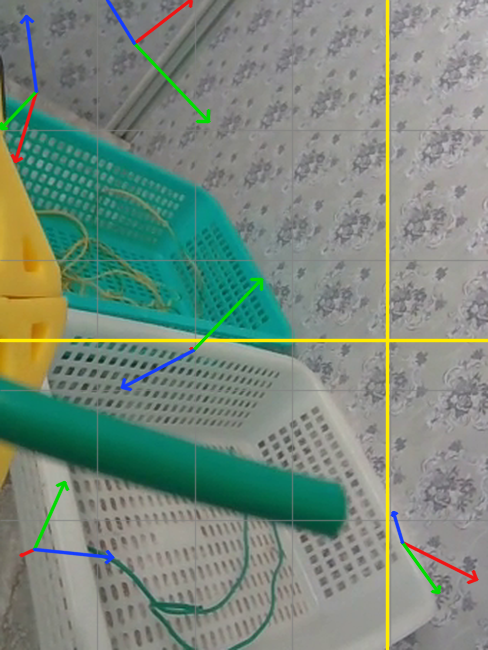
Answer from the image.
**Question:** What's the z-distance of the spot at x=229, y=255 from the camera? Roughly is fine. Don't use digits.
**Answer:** Seven hundred three millimetres

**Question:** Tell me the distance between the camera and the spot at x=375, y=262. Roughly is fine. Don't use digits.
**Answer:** Six hundred seven millimetres

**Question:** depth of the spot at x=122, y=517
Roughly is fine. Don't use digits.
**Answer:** Four hundred thirty-nine millimetres

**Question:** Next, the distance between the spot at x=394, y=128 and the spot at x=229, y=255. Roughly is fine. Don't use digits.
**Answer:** Two hundred forty-seven millimetres

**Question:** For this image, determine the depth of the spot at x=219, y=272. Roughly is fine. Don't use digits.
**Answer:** Seven hundred three millimetres

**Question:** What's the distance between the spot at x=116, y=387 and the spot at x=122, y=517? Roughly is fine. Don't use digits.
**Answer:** One hundred millimetres

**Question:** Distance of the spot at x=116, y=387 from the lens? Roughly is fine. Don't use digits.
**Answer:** Four hundred fifty-seven millimetres

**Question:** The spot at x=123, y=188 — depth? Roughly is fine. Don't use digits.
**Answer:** Six hundred fifty-five millimetres

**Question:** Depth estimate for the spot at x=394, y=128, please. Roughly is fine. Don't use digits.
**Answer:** Six hundred twenty-three millimetres

